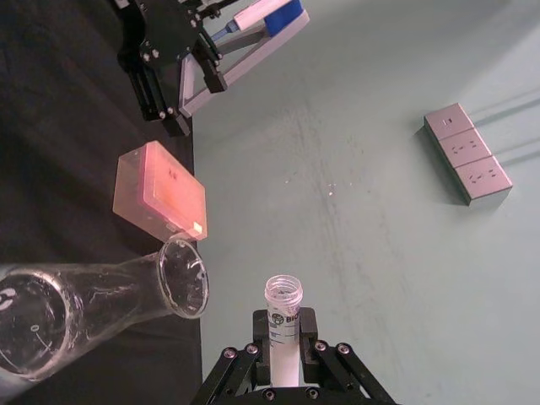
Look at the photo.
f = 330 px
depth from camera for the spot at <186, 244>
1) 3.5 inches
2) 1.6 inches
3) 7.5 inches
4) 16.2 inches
3
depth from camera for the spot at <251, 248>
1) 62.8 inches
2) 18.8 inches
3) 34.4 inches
3
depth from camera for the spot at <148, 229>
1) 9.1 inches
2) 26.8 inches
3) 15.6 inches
3
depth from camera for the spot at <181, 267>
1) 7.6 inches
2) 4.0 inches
1
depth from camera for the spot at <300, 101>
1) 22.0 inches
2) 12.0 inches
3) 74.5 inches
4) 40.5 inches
4
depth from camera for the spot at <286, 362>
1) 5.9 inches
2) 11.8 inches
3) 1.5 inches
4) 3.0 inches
1
